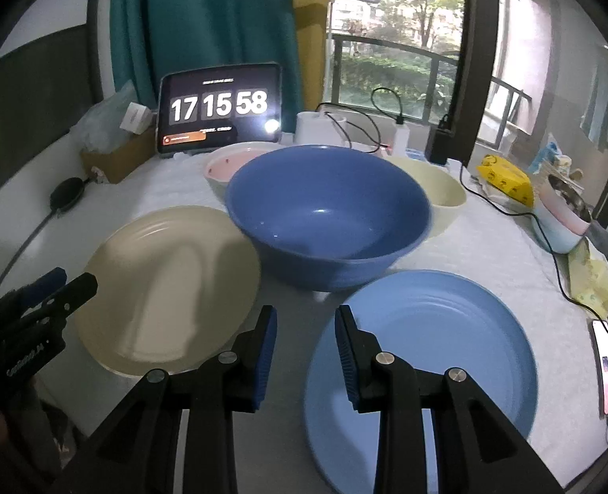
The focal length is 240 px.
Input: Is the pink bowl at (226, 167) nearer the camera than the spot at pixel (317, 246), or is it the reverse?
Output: The spot at pixel (317, 246).
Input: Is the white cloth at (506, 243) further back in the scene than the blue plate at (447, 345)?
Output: Yes.
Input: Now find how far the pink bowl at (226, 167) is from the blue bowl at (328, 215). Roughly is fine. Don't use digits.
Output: Sixteen centimetres.
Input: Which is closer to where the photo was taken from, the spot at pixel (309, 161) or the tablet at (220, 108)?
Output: The spot at pixel (309, 161).
